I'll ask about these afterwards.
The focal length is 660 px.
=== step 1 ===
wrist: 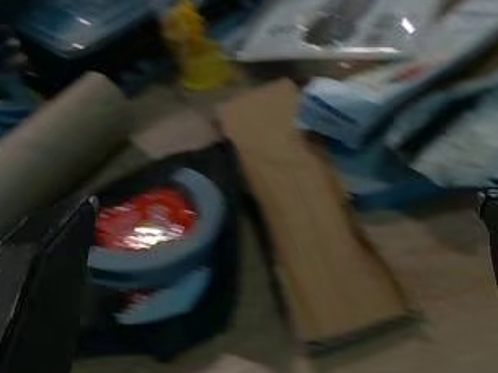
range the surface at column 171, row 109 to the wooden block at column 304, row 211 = 12.8 centimetres
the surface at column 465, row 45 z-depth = 30.1 centimetres
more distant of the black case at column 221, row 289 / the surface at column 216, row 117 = the surface at column 216, row 117
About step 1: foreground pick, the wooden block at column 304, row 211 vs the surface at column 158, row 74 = the wooden block at column 304, row 211
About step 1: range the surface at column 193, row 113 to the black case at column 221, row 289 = 13.3 centimetres
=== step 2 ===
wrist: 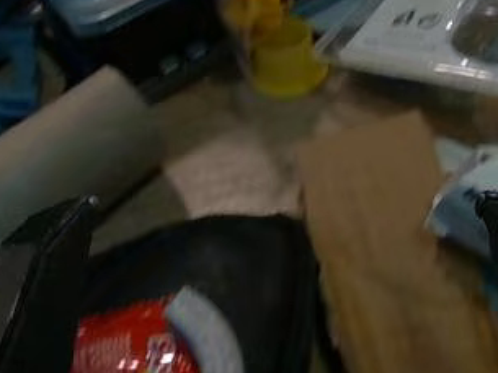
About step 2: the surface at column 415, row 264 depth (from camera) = 18.8 centimetres
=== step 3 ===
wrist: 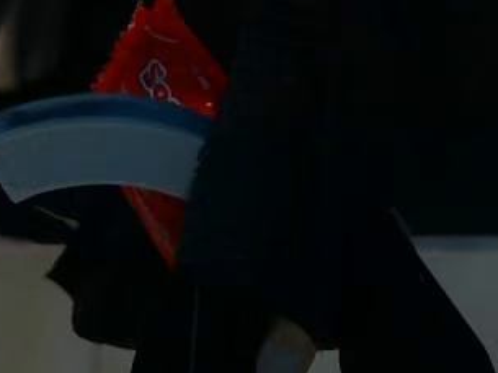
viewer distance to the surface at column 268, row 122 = 9.2 centimetres
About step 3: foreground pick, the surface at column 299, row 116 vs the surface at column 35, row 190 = the surface at column 299, row 116
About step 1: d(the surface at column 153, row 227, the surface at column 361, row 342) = 9.0 centimetres
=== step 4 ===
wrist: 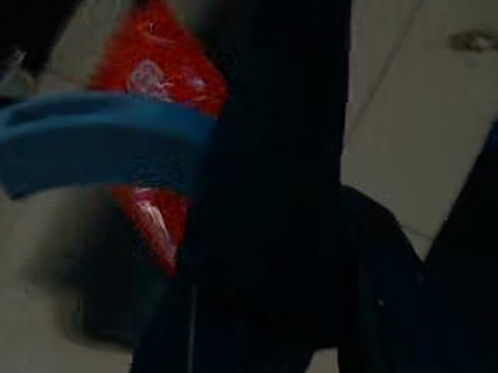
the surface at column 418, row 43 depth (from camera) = 87.1 centimetres
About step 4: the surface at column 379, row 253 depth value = 8.4 centimetres
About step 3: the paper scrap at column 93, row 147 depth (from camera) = 10.5 centimetres
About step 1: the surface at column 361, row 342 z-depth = 24.1 centimetres
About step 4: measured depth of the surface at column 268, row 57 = 8.1 centimetres
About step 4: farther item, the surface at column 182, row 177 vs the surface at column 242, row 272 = the surface at column 182, row 177
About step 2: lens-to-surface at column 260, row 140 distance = 26.2 centimetres
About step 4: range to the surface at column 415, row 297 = 7.8 centimetres
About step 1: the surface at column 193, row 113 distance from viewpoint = 36.7 centimetres
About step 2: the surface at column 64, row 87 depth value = 29.0 centimetres
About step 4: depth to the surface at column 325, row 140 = 8.3 centimetres
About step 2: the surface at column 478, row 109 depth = 24.1 centimetres
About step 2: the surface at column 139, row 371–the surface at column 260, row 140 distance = 11.8 centimetres
